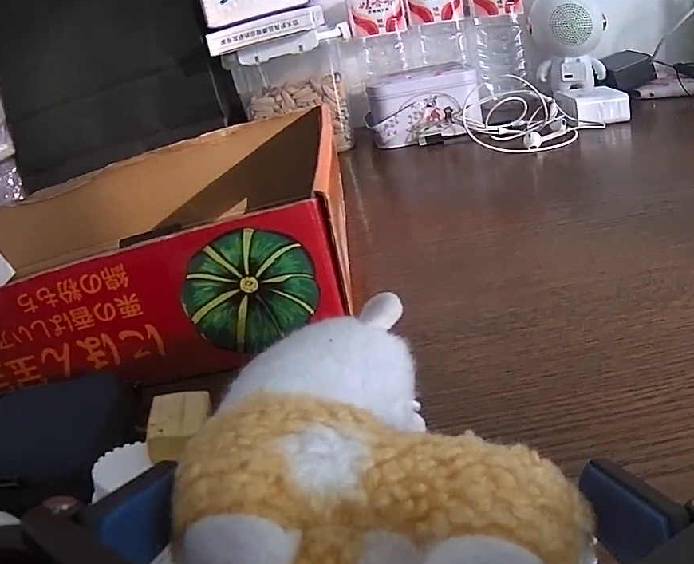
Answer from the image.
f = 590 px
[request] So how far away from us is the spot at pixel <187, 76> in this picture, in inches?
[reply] Depth: 21.7 inches.
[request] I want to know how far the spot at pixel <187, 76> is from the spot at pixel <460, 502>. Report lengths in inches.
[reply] 21.4 inches
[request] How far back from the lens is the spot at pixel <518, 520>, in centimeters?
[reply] The spot at pixel <518, 520> sits about 9.6 centimeters away.
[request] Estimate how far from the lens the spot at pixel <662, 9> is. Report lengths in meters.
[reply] It's 0.588 meters away.
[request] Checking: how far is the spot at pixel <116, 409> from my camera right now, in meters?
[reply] That's 0.216 meters.
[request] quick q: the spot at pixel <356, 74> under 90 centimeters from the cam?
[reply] yes
